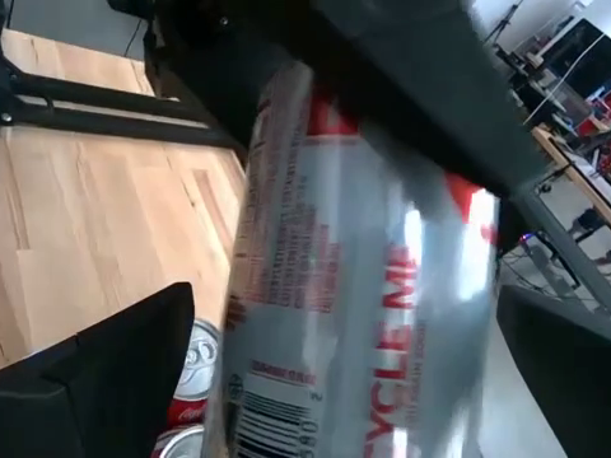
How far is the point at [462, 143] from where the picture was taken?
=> Maybe 72 mm.
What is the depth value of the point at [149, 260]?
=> Somewhere near 475 mm.
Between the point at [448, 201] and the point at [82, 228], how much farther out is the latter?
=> I'd say 373 mm.
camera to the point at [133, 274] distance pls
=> The camera is 452 mm from the point at [133, 274].
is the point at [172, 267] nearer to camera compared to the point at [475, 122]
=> no
